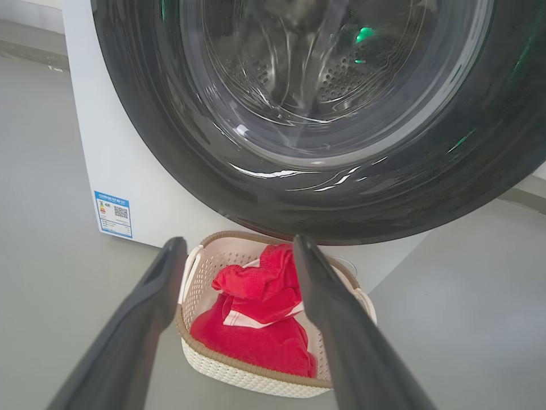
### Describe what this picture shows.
A gripper reaches down toward a basket of laundry on a gray floor in front of a white front-loading washing machine.

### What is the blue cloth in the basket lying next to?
The cloth is red, not blue.

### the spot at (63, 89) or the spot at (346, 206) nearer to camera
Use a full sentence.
From the camera's viewpoint, the closer of the spot at (63, 89) and the spot at (346, 206) is the spot at (346, 206).

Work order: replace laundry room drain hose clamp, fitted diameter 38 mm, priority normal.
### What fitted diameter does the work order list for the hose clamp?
38 mm

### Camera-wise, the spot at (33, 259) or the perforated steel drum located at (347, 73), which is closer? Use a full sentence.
Comparing the spot at (33, 259) and the perforated steel drum located at (347, 73), the smaller distance from the camera belongs to the perforated steel drum located at (347, 73).

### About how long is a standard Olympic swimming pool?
50 meters

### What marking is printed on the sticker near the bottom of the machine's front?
A QR code

